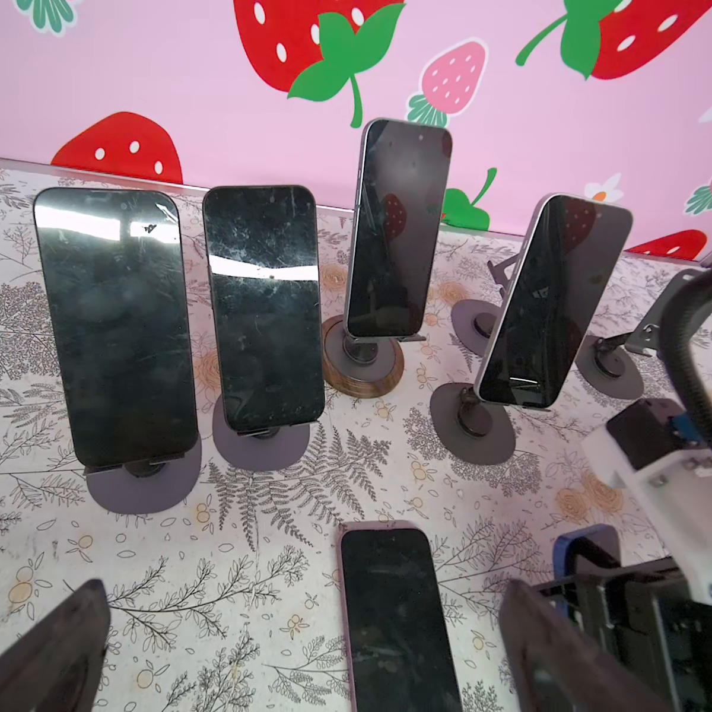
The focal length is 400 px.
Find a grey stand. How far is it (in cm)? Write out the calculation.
Position in the image: (269, 451)
Edges: (213, 427), (301, 455)
Apparent span = √((301 − 213)² + (455 − 427)²) = 92 px
Actual span ≈ 7.7 cm
Depth = focal length × actual span ÷ apparent span = 400 × 7.7 ÷ 92 = 33.5 cm
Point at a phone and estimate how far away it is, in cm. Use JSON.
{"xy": [403, 169], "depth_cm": 28.9}
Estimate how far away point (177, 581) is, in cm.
27.1
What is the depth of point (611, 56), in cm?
43.4
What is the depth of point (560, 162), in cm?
52.3
